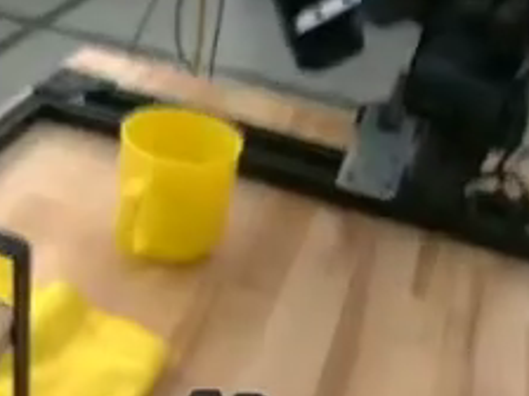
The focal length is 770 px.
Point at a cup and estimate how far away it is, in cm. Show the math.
Position in the image: (178, 213)
Edge pixels: (161, 261), (186, 112)
Apparent size = sqrt((186 - 161)^2 + (261 - 112)^2) = 151 px
True size: about 11.2 cm
Depth = focal length * true size / apparent size = 770 * 11.2 / 151 = 57.1 cm
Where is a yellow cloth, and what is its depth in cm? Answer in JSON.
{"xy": [98, 357], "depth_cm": 47.0}
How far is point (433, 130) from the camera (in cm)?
60.7
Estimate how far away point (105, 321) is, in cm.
49.3
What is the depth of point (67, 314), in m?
0.486
